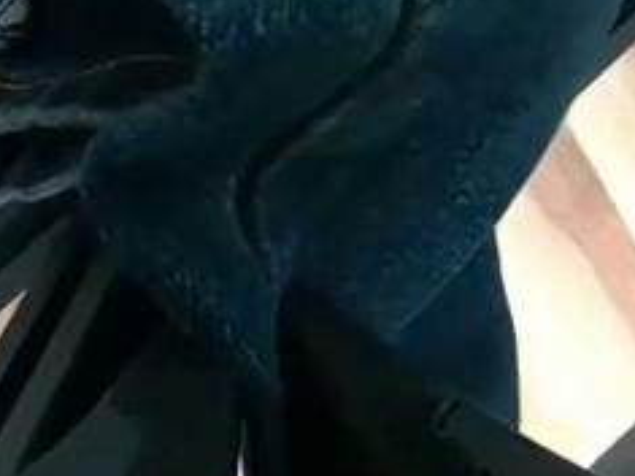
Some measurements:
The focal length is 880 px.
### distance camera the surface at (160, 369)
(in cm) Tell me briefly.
About 7.8 cm.

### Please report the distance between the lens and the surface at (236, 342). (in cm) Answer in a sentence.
The depth is 8.5 cm.

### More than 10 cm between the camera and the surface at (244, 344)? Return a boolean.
False

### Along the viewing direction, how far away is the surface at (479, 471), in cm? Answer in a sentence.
I'd estimate 6.6 cm.

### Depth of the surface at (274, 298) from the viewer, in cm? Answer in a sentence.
It's roughly 9.0 cm from the lens.

